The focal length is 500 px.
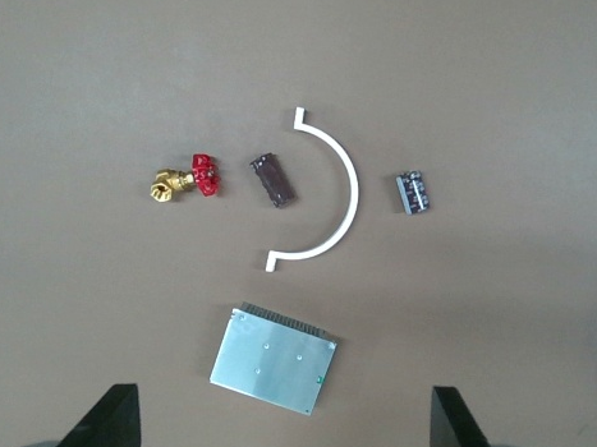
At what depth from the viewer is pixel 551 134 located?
58.5 cm

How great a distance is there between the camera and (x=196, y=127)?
604 mm

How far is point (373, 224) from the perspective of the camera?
0.61 m

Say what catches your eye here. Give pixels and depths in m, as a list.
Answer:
- grey metal box [274, 362]: 0.595 m

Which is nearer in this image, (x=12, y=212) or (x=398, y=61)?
(x=398, y=61)

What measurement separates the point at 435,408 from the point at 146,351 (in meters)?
0.55

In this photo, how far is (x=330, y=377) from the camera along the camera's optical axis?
0.63 meters

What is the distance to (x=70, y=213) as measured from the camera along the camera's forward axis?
0.62 meters

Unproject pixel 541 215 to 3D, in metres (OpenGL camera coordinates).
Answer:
(0.298, 0.010, -0.595)

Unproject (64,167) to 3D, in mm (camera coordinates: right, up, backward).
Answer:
(-287, 68, -617)

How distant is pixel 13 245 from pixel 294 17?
44.8cm

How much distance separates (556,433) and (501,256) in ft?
0.81

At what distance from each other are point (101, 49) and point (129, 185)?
6.52 inches

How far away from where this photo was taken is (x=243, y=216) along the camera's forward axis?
0.61 m

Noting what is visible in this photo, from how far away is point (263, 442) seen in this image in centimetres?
64.3

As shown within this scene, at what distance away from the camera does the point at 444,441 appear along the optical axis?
0.14 metres

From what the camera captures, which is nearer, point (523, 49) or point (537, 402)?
point (523, 49)
